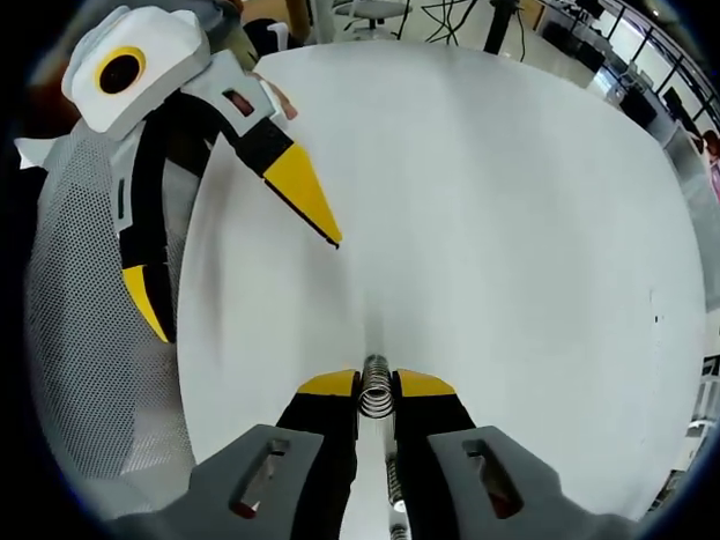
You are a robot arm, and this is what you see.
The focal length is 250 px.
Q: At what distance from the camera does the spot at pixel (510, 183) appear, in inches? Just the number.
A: 7.4
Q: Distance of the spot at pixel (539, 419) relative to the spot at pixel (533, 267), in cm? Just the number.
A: 13.2
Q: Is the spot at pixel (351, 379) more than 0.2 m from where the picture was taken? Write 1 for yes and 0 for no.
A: 0
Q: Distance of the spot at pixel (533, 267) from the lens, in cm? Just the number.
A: 16.6
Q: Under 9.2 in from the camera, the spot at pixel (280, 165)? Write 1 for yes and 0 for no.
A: 1
